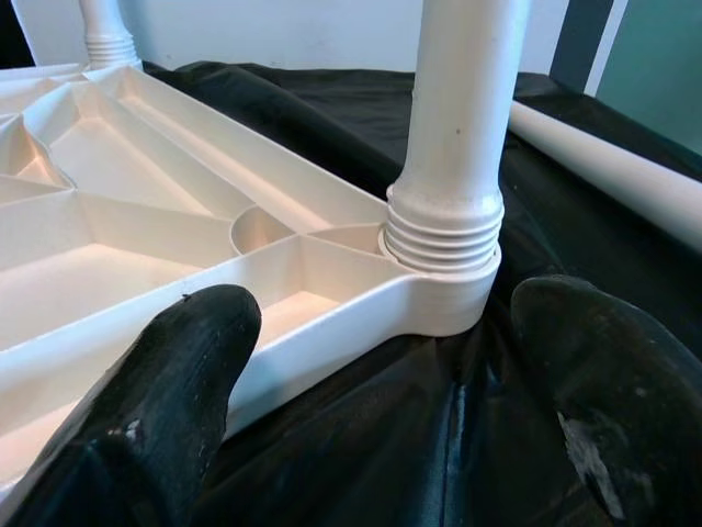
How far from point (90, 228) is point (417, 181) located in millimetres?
159

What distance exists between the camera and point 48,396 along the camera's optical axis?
132 millimetres

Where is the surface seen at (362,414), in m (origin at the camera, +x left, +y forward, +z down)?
(-0.003, 0.143, 0.050)

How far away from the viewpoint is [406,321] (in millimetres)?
174

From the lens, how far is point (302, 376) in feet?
0.48

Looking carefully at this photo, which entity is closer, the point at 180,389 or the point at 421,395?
the point at 180,389

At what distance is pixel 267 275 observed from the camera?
0.18 m

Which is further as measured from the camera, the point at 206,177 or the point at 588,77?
the point at 588,77

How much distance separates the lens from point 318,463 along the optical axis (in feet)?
0.42

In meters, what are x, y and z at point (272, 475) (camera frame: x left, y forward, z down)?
(0.022, 0.123, 0.060)

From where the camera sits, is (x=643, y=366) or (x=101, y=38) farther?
(x=101, y=38)

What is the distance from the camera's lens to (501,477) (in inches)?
4.94

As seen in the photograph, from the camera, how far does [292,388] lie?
14.6 cm

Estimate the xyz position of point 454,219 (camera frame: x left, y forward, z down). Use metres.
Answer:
(-0.036, 0.156, -0.014)

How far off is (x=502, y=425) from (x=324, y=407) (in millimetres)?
58

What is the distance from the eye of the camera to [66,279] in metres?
0.19

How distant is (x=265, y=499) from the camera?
0.12 metres

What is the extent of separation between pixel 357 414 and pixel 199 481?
0.254ft

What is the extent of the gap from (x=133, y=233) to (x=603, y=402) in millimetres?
200

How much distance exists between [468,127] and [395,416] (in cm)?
9.8

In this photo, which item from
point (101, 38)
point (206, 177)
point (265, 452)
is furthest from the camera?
point (101, 38)

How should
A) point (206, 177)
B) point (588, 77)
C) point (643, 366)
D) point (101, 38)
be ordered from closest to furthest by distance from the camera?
point (643, 366) < point (206, 177) < point (101, 38) < point (588, 77)
